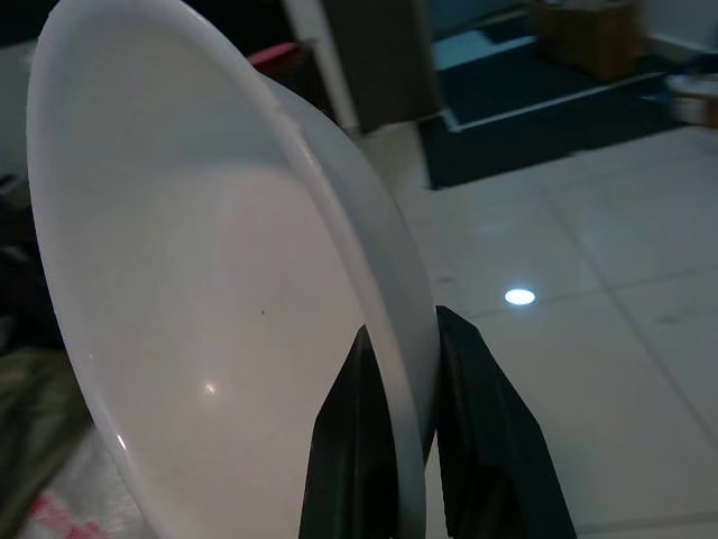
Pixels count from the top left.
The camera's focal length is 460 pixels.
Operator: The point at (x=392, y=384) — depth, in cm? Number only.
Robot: 6.2
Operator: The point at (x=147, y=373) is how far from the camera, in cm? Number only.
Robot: 16.5
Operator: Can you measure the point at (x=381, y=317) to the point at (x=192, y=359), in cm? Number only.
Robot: 12.5
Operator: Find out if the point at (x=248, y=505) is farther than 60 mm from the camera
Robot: Yes
